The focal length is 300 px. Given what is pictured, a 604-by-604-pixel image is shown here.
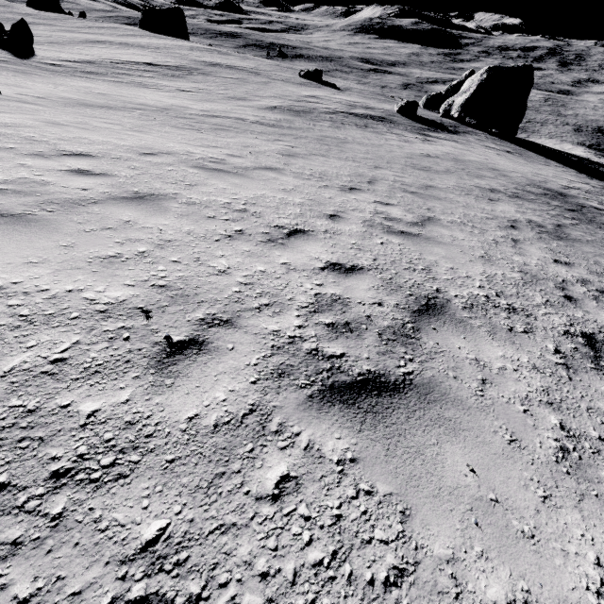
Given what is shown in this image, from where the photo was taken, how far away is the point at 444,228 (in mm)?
6660

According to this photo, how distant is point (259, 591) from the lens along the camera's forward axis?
121 centimetres

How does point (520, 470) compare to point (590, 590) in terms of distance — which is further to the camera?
point (520, 470)

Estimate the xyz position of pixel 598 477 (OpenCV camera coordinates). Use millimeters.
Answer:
(2110, 1244, 2146)

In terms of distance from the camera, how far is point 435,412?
7.34ft

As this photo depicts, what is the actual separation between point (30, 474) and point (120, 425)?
37cm

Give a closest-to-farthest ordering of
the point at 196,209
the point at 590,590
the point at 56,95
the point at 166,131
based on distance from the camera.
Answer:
the point at 590,590 → the point at 196,209 → the point at 166,131 → the point at 56,95

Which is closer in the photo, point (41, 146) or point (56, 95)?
point (41, 146)

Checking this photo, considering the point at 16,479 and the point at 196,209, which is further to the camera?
the point at 196,209

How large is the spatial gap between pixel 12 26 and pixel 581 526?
137ft

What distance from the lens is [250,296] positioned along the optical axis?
2920 mm

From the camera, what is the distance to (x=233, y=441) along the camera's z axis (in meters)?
1.67

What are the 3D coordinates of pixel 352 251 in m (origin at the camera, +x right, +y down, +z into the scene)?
(0.74, -0.74, 4.43)

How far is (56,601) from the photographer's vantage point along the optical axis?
3.45 ft

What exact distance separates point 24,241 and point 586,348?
6172 millimetres

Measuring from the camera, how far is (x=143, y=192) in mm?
4441

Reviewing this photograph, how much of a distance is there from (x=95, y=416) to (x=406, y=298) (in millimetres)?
3178

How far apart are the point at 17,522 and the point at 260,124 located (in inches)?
647

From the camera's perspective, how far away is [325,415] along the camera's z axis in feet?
6.44

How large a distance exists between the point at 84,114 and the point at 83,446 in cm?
1175

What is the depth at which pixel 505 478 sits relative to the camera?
6.36 ft

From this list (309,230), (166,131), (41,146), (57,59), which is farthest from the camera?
(57,59)

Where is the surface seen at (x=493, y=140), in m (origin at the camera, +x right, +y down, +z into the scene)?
(17.53, -14.85, 27.70)
